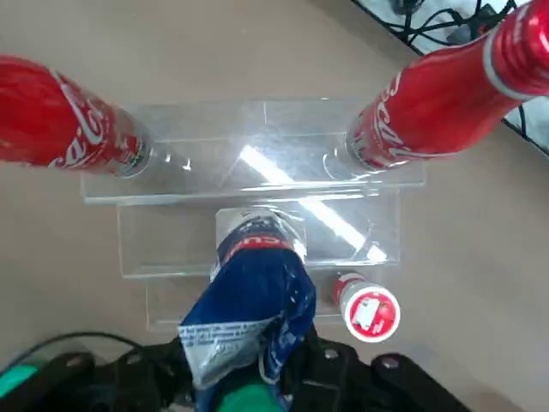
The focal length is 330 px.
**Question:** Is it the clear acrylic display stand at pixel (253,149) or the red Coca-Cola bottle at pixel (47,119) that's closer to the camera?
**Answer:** the red Coca-Cola bottle

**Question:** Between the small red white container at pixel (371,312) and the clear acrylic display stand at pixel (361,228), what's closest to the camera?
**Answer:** the small red white container

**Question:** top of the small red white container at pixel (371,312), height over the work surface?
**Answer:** 0.115 m

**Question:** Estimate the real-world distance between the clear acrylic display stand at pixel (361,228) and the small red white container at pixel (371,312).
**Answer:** 0.134 m

